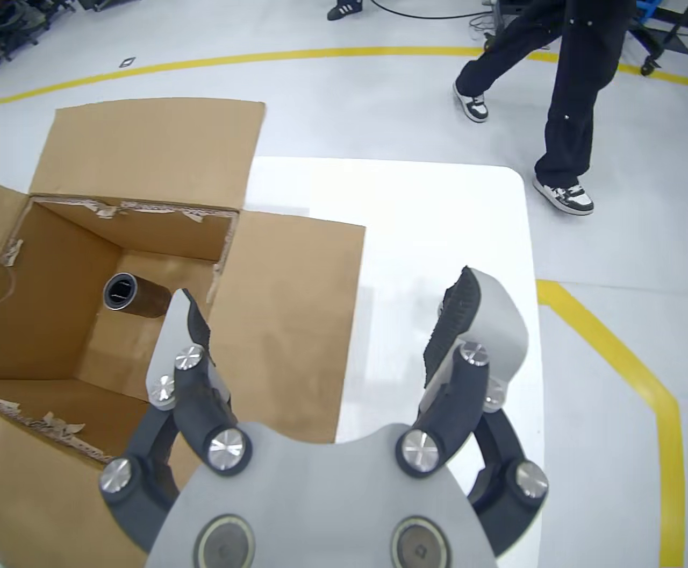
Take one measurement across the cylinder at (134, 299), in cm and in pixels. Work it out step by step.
Physical size ≈ 4.8 cm
Edge pixels: (130, 313), (142, 278)
Apparent size = √((142 − 130)² + (313 − 278)²) = 37 px
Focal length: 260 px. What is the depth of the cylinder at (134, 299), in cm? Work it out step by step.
Distance = focal length × physical size / apparent size = 260 × 4.8 / 37 = 33.7 cm
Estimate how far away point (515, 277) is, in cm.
35.1
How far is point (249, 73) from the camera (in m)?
1.64
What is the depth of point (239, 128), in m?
0.26
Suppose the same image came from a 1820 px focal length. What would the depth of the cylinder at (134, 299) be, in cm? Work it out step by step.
Distance = focal length × physical size / apparent size = 1820 × 4.8 / 37 = 236.1 cm
